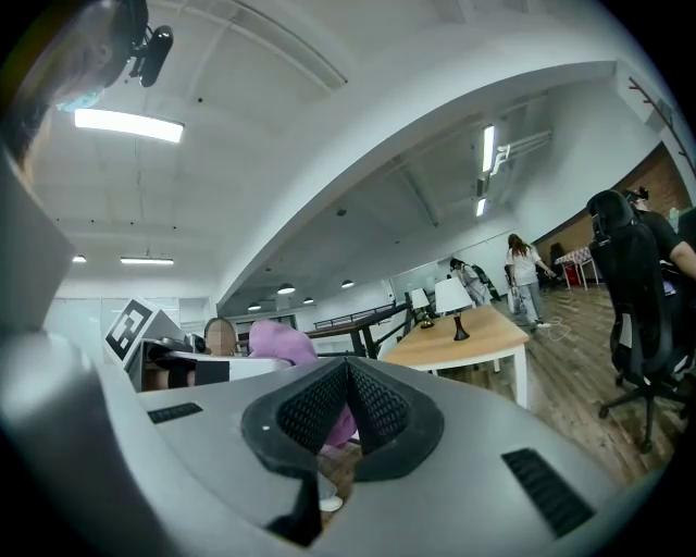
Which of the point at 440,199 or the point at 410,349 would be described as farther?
the point at 440,199

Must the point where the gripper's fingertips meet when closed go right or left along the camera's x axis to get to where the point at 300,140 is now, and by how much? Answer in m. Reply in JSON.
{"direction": "left", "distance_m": 0.582}

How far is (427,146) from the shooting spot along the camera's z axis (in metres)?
2.402

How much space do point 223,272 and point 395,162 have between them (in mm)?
4676

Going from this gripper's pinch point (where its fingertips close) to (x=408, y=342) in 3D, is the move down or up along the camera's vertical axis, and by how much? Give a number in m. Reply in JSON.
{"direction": "down", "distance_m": 0.469}

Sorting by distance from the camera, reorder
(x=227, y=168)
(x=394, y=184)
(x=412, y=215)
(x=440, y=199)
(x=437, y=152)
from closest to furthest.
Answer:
1. (x=227, y=168)
2. (x=437, y=152)
3. (x=394, y=184)
4. (x=440, y=199)
5. (x=412, y=215)

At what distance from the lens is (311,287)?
787.1 centimetres

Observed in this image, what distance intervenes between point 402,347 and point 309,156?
2.099 m

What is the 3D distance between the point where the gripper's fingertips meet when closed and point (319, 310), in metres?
7.786

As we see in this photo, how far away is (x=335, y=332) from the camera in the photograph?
1.329 metres

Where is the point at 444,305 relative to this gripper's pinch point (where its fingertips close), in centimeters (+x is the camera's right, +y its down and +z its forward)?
(56.1, 10.8, 73.8)

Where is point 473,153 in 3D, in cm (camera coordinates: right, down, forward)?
(280.6, -271.9, 256.8)

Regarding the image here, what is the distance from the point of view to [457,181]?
11.742ft

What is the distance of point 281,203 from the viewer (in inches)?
72.77

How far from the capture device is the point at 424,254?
6.459 m

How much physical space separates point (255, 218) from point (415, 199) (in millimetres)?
4204

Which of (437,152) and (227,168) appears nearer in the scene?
(227,168)

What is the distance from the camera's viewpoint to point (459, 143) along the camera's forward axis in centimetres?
232.2

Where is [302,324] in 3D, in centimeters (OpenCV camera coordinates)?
(-207.9, 228.1, 748.9)

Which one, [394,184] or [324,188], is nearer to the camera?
[324,188]

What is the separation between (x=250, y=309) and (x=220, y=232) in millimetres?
4031

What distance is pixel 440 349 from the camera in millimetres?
842

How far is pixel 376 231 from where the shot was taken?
584.3 centimetres

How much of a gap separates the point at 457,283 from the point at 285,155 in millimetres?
2544

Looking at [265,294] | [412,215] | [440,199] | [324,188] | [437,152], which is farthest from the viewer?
[265,294]

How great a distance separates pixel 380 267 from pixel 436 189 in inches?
165.39

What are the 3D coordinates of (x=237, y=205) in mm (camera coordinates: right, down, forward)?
(-2360, -1554, 3008)
